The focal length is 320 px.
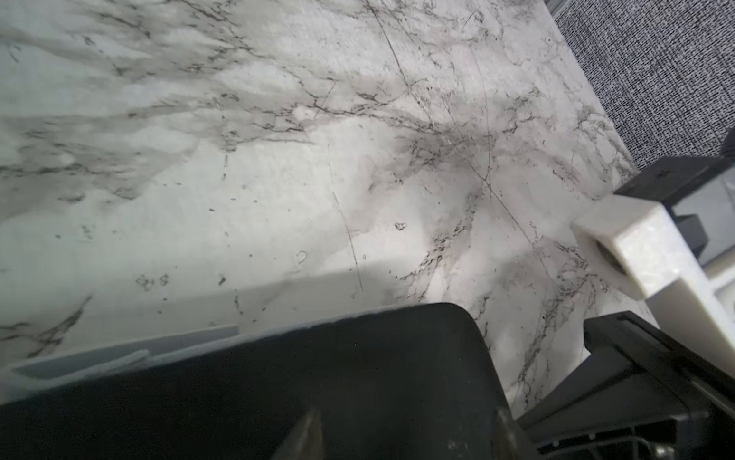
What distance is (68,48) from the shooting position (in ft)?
0.475

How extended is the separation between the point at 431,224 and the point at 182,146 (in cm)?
13.4

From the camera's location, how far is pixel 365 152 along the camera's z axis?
195mm

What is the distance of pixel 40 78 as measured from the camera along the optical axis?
0.136 m

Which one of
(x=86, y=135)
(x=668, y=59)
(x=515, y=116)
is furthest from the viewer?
(x=668, y=59)

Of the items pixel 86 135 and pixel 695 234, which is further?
pixel 86 135

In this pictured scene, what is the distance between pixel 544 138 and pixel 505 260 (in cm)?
16.6

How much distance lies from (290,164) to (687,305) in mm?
171

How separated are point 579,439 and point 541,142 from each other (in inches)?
10.28

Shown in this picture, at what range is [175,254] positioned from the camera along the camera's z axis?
0.431 feet

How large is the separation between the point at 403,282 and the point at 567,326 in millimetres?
142

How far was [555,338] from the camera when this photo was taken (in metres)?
0.210

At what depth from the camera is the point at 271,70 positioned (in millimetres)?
187

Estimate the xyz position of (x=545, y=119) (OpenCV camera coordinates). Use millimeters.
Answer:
(191, -109, 325)

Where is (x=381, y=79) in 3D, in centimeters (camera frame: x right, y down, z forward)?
(1.2, -9.9, 22.8)

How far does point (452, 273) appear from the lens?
190 millimetres

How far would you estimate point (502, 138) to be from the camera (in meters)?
0.274

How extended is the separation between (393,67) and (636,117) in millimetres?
497

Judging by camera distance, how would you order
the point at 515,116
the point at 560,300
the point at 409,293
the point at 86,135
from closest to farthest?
the point at 86,135 < the point at 409,293 < the point at 560,300 < the point at 515,116

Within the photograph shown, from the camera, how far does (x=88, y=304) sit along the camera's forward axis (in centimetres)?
11.5

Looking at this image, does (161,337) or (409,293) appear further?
(409,293)

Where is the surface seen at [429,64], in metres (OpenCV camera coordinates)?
(0.053, -0.127, 0.263)

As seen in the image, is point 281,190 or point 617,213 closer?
point 617,213
